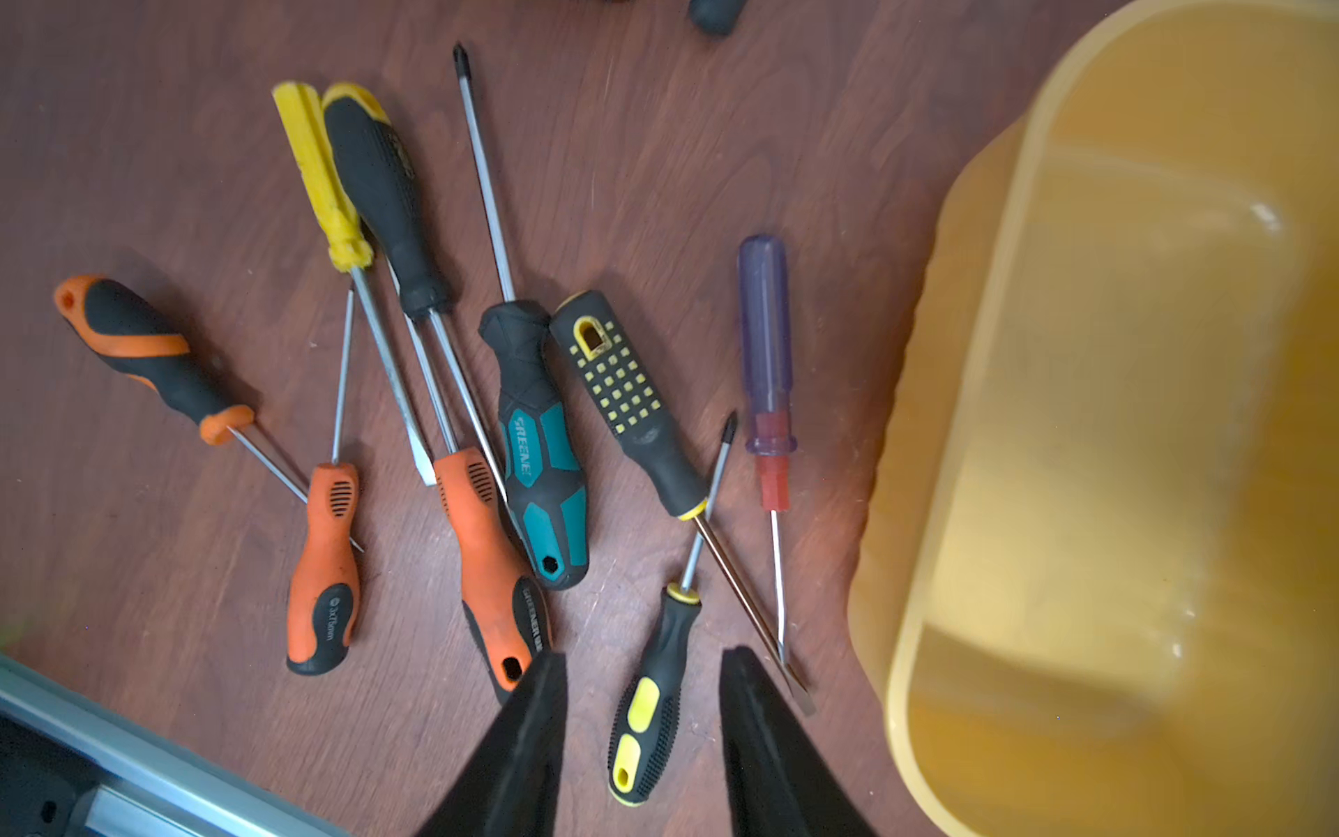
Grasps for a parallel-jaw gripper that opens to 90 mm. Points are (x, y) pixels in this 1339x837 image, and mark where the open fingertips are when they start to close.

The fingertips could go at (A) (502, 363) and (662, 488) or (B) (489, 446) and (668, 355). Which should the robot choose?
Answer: B

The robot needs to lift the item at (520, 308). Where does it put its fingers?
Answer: [[497, 475], [669, 377]]

